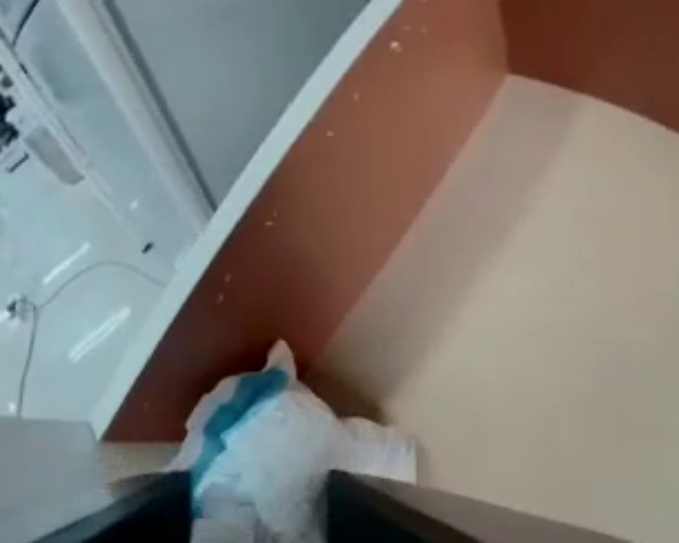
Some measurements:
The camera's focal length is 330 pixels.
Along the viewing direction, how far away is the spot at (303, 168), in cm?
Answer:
I'd estimate 11.7 centimetres.
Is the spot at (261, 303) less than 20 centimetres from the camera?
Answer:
yes
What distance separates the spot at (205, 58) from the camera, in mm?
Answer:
Its depth is about 402 millimetres.
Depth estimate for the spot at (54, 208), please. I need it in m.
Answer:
I'd say 1.085 metres.
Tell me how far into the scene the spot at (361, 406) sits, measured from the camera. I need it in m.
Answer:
Close to 0.164 metres.
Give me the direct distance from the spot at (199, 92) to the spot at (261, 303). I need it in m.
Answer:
About 0.417 metres.
